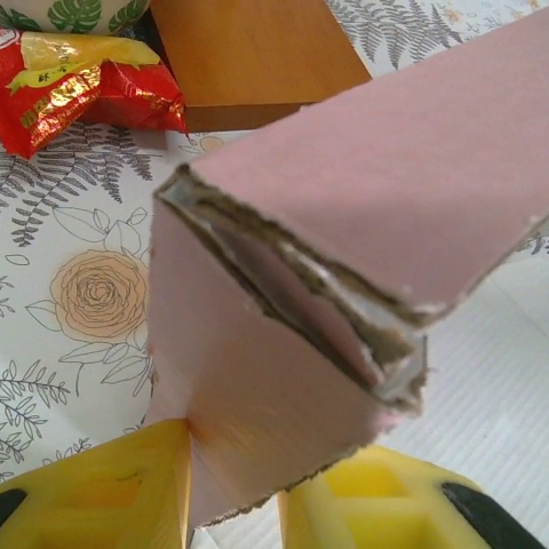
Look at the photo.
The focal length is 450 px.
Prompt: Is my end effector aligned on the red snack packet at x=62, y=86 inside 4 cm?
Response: no

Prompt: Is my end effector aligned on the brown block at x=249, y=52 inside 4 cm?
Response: no

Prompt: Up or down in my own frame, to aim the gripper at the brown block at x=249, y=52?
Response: up

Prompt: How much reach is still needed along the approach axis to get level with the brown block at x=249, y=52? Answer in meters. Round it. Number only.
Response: 0.20

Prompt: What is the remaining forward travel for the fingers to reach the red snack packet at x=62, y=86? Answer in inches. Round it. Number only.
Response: 5

